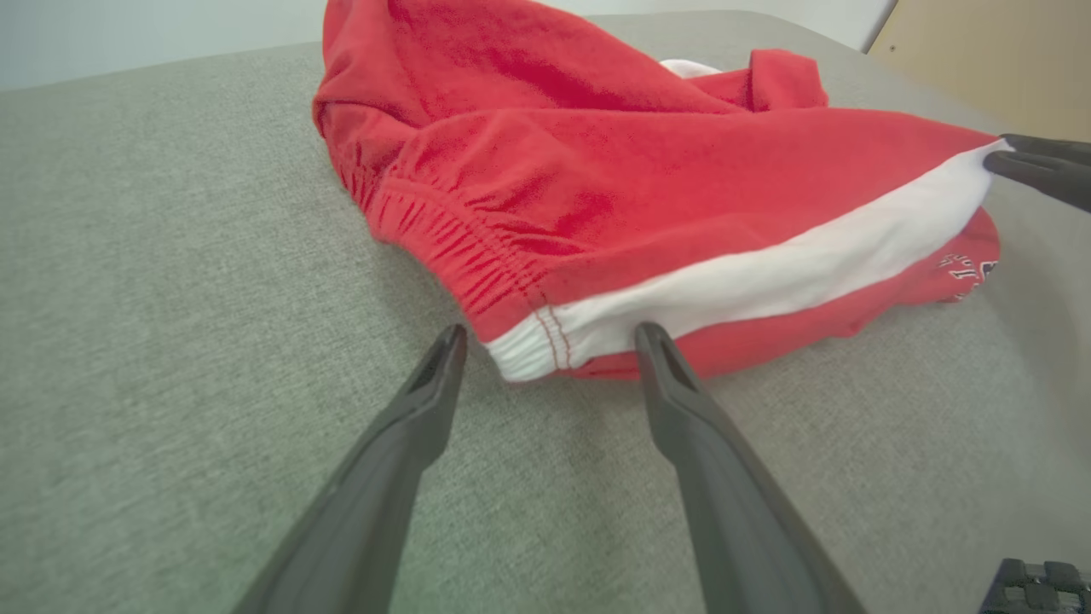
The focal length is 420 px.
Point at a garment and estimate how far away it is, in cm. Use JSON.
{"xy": [611, 194], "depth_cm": 12.1}
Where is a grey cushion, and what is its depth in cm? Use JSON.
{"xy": [222, 327], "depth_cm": 12.0}
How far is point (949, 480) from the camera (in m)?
0.136
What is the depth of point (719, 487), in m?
0.064
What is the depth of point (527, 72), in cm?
15.9
